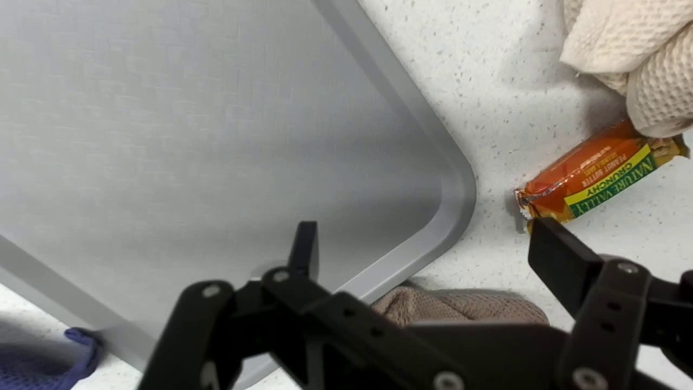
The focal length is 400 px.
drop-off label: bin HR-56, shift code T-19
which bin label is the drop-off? The drop-off is bin HR-56.
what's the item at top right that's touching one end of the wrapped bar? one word Cloth
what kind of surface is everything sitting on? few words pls White speckled countertop
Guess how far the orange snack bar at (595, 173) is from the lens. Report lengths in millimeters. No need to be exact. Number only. 283
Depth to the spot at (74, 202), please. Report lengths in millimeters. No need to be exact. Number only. 272
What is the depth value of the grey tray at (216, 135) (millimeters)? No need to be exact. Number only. 264
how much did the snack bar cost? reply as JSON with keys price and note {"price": null, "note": "can't tell the price from the photo"}
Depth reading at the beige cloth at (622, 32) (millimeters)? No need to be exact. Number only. 202
